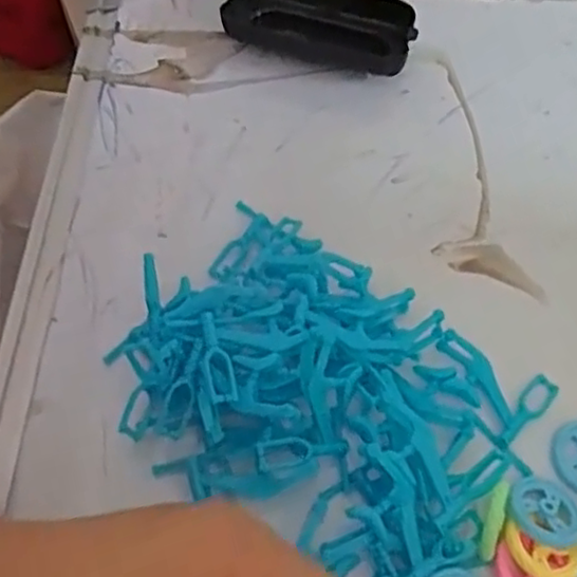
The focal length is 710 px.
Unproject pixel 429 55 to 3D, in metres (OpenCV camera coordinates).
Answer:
(0.087, -0.144, 0.418)

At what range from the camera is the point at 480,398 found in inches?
12.33

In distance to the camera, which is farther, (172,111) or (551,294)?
(172,111)

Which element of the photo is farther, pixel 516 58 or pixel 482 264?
pixel 516 58

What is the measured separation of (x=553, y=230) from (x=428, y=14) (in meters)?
0.171

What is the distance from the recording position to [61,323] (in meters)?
0.331

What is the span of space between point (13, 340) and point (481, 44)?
314mm

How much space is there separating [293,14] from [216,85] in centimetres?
7.0

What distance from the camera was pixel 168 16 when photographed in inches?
16.70

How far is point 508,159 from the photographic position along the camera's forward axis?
0.382m

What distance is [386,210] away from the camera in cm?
36.5

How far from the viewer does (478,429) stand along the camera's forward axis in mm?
308

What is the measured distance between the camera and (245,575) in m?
0.198

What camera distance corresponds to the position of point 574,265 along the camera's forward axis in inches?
13.90

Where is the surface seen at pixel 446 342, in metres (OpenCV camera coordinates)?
(0.071, 0.024, 0.321)

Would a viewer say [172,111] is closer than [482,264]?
No

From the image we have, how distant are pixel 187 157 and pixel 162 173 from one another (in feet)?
0.055

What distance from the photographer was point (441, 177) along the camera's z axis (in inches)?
14.72

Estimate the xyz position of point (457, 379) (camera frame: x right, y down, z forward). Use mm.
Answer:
(74, 39, 315)

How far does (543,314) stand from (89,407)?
21.1cm

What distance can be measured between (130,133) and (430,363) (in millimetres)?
200
